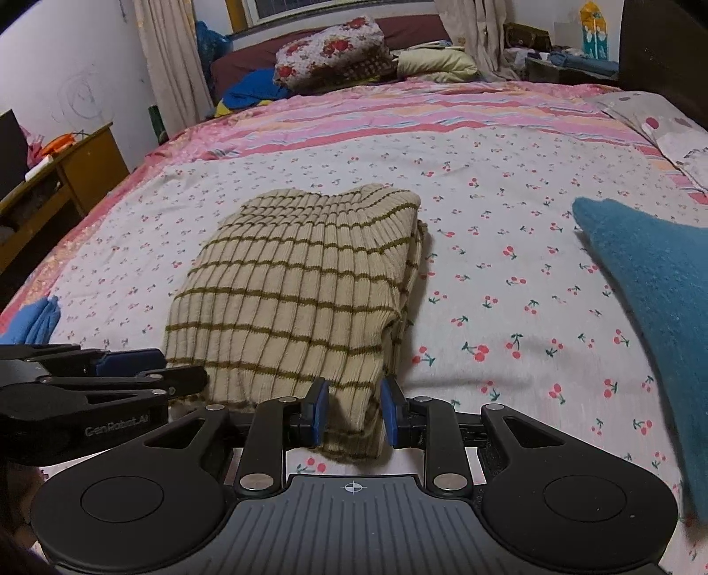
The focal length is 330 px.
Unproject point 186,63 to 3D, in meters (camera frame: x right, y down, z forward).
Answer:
(-1.135, -1.644, 1.561)

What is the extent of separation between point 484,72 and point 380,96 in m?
1.14

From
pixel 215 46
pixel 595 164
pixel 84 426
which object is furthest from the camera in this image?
pixel 215 46

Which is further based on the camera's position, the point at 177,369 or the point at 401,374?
the point at 401,374

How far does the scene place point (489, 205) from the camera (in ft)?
1.11

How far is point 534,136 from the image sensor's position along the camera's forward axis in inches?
18.83

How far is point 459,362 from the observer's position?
0.21 m

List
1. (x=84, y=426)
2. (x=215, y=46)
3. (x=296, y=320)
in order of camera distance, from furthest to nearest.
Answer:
(x=215, y=46) > (x=296, y=320) > (x=84, y=426)

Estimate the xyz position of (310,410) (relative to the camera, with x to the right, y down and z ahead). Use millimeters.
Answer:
(-13, 31, 94)

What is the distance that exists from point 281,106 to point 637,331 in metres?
1.16

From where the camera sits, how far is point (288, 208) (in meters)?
0.30

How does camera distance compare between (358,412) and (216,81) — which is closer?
(358,412)

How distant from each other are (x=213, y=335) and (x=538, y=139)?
587mm

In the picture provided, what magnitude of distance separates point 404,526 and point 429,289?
0.23 metres

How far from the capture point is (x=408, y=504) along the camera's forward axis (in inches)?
2.00

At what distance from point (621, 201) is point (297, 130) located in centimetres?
65.8

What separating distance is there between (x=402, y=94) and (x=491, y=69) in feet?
3.93

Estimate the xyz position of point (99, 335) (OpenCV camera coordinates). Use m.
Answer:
(-0.293, 0.034, 0.297)

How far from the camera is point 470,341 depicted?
217 mm

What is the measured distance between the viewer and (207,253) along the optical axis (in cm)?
25.7

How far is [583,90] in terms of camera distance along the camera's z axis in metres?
0.74

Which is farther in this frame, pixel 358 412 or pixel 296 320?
pixel 296 320

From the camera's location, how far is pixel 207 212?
450 millimetres
